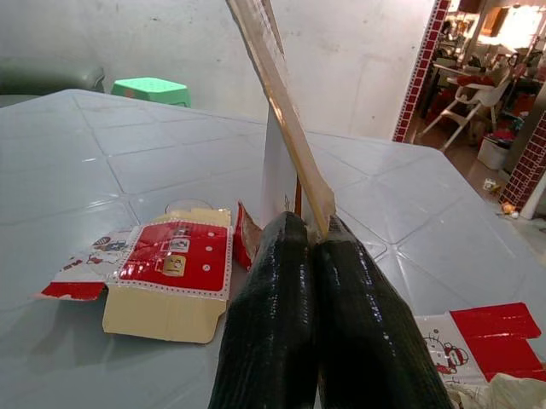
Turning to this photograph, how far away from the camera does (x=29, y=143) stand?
480 mm

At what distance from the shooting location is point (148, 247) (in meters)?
0.27

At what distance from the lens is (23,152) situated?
45.3cm

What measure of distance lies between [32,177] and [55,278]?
0.708ft

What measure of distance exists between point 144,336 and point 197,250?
0.07 m

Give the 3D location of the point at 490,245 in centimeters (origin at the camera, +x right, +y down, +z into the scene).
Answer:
(25.2, 5.1, 39.6)

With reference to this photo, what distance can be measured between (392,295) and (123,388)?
19.1 cm

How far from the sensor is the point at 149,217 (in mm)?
353

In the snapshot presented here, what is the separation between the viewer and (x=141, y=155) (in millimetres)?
494

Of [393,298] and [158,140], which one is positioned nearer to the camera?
[393,298]

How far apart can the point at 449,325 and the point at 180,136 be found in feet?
1.57

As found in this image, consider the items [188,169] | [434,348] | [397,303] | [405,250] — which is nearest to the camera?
[397,303]

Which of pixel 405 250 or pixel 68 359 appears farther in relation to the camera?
pixel 405 250

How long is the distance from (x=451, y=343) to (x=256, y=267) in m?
0.23

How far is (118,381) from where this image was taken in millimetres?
200

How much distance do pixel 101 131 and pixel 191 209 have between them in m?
0.29

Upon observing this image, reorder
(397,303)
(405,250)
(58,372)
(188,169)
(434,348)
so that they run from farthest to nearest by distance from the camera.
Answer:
1. (188,169)
2. (405,250)
3. (434,348)
4. (58,372)
5. (397,303)

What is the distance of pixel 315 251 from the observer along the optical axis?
75 millimetres

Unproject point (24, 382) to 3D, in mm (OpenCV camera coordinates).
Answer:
(-138, 101, 193)

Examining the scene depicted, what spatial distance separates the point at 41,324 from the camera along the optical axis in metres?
0.23

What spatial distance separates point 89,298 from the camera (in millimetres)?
224

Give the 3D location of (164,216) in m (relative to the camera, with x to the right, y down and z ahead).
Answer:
(-0.112, 0.015, 0.357)

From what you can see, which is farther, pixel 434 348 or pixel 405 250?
pixel 405 250
